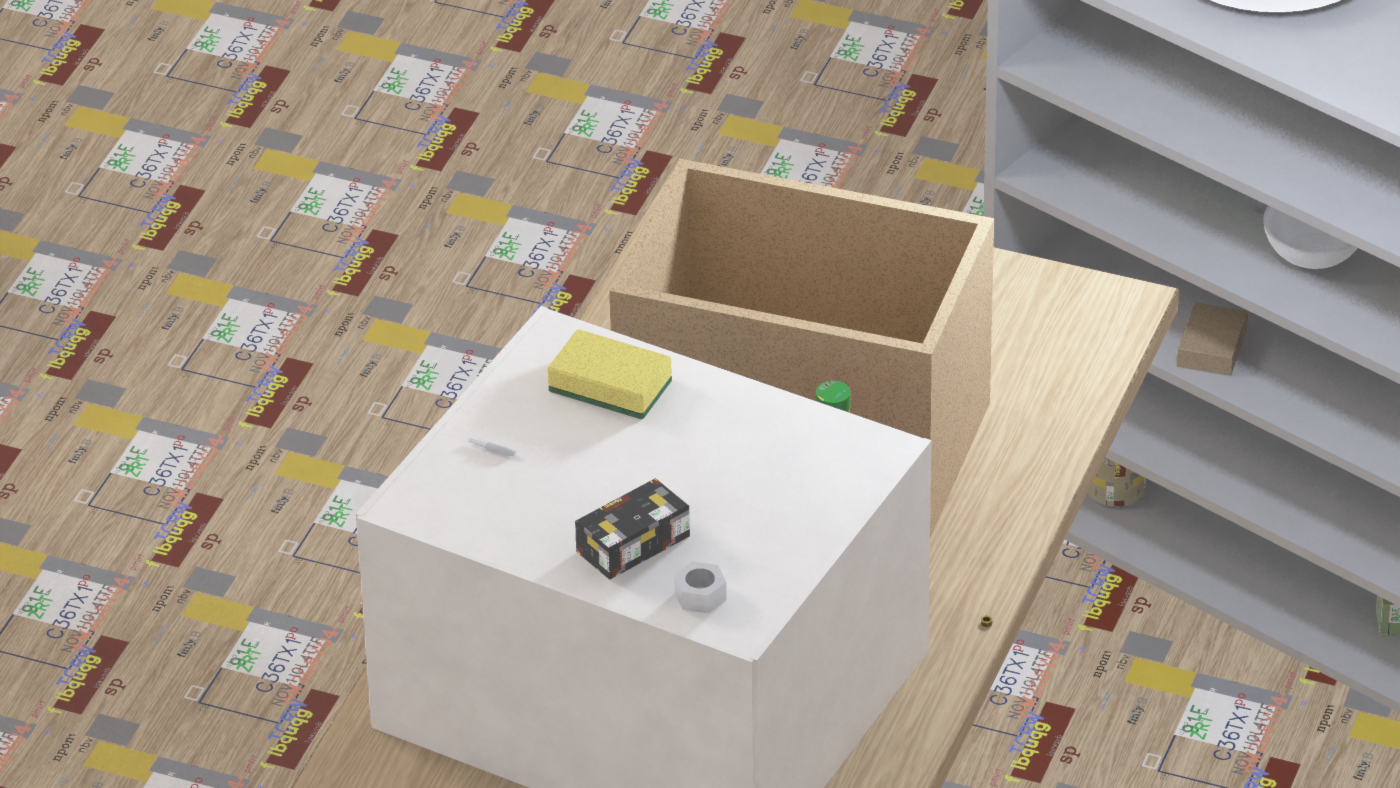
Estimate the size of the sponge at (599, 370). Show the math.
Real size ~ 10.0 cm
Edge pixels: (555, 357), (664, 390)
Apparent size = sqrt((664 - 555)**2 + (390 - 357)**2) = 114 px
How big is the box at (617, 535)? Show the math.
Real size ~ 9.7 cm
Edge pixels: (582, 555), (683, 501)
Apparent size = sqrt((683 - 582)**2 + (555 - 501)**2) = 115 px
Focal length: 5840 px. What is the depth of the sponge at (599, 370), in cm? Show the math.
Distance from the camera = focal length * real size / apparent size = 5840 * 10.0 / 114 = 512.3 cm
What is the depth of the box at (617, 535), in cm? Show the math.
Distance from the camera = focal length * real size / apparent size = 5840 * 9.7 / 115 = 492.6 cm
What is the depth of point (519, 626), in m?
4.924
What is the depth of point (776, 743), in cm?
490.3
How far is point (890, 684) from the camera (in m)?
5.109
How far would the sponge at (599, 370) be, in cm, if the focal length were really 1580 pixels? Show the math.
Distance from the camera = focal length * real size / apparent size = 1580 * 10.0 / 114 = 138.6 cm
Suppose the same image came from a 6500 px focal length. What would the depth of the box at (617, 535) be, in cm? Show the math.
Distance from the camera = focal length * real size / apparent size = 6500 * 9.7 / 115 = 548.3 cm
